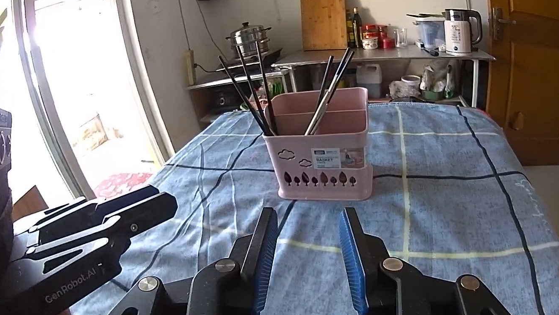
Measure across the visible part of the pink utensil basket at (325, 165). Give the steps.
Physical size ≈ 14.0 cm
Edge pixels: (268, 150), (367, 143)
Apparent size = sqrt((367 - 268)^2 + (150 - 143)^2) = 99 px
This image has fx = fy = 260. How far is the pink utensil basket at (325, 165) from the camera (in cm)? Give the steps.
Depth = focal length * physical size / apparent size = 260 * 14.0 / 99 = 36.8 cm
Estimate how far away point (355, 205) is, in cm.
36.1
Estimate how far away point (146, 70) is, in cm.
127.2
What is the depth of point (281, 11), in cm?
164.6
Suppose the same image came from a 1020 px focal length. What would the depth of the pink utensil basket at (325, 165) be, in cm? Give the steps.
Depth = focal length * physical size / apparent size = 1020 * 14.0 / 99 = 144.2 cm
